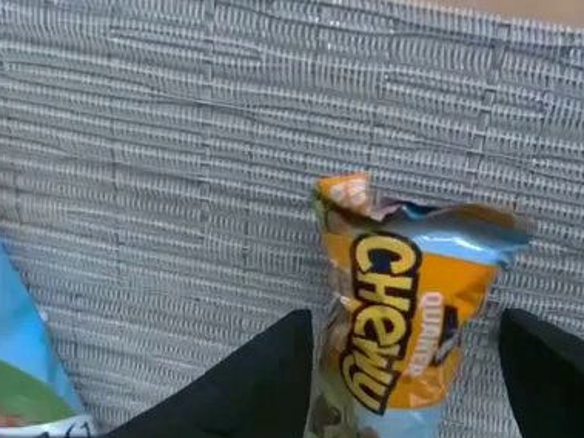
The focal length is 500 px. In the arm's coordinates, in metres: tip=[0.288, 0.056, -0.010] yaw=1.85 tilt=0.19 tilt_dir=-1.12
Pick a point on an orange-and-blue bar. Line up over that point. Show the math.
Orange-and-blue bar: at (390, 347)
Spot straight below the gripper: (406, 327)
Offset right in the image ≈ -0.001 m
Offset up in the image ≈ 0.007 m (measured in the arm's xy plane; from this camera angle, the point appears below the landing spot)
Image right, in the arm's axes = (cos(yaw), sin(yaw)) = (cos(1.85), sin(1.85)) = (-0.276, 0.961)
Image up, in the arm's axes = (-sin(yaw), cos(yaw)) = (-0.961, -0.276)
Move = offset right · image right + offset up · image up = -0.001 · (-0.276, 0.961) + 0.007 · (-0.961, -0.276) = (-0.006, -0.003) m
Goal = tip + move = (0.288, 0.056) + (-0.006, -0.003) = (0.282, 0.053) m
Distance to move = √((-0.006)² + (-0.003)²) = 0.007 m
Already lined up (within 0.02 m)? 0.007 < 0.02, so yes
